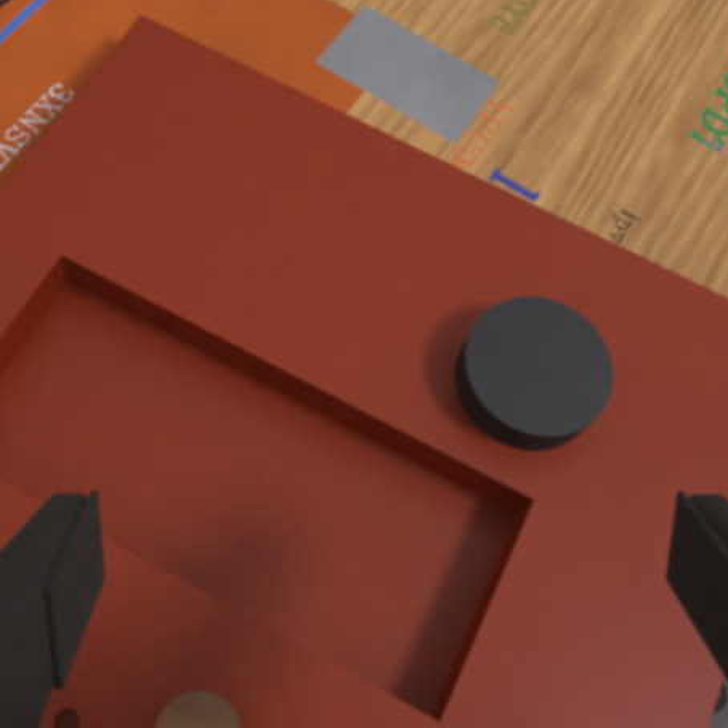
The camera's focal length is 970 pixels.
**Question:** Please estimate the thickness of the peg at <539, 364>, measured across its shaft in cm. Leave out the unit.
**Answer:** 3.4

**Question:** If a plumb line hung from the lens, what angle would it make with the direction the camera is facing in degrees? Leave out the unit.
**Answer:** 24

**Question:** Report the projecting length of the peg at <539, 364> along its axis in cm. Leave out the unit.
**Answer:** 1.1

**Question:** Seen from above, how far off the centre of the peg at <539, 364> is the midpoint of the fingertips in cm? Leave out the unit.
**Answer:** 6.9

